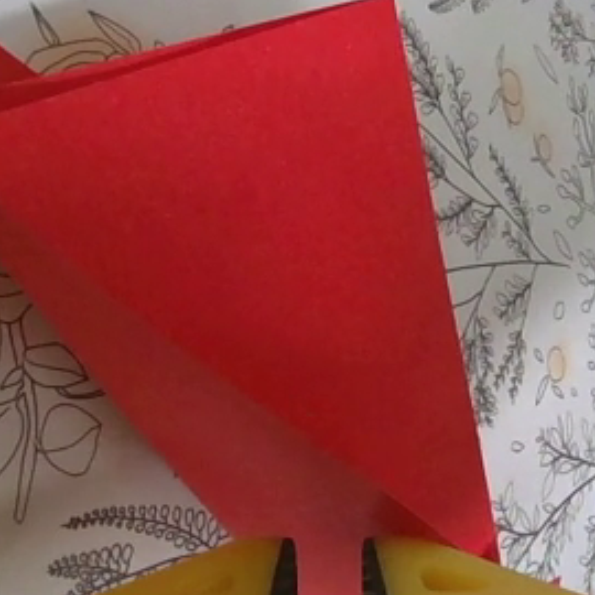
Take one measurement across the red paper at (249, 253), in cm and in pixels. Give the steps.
True size ≈ 6.1 cm
Opposite edges: (98, 379), (415, 116)
Size in the image = √((415 − 98)² + (379 − 116)²) = 412 px
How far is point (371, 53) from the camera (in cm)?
12.8
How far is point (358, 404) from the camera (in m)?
0.123
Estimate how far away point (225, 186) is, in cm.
11.0
